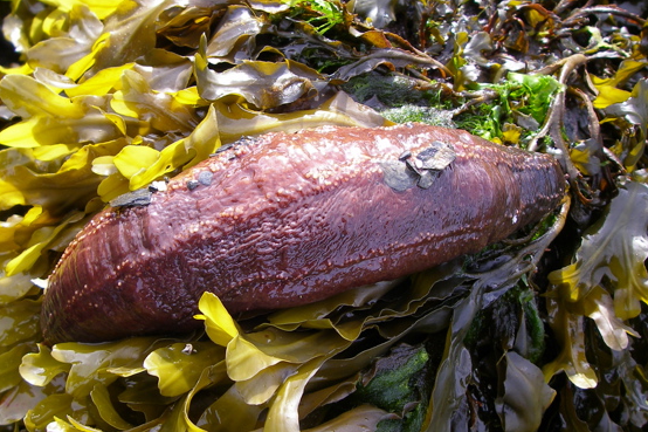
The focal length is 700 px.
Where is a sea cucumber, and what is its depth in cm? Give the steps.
Position in the image: (294, 226)
Edge pixels: (48, 286), (557, 163)
Apparent span = sqrt((557 - 48)**2 + (286 - 163)**2) = 524 px
Actual span ~ 19.8 cm
Depth = focal length * actual span / apparent span = 700 * 19.8 / 524 = 26.5 cm
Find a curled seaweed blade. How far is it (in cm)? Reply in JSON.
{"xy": [518, 417], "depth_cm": 30.0}
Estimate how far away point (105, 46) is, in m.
0.325
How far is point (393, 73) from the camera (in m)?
0.324
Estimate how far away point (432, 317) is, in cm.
28.9
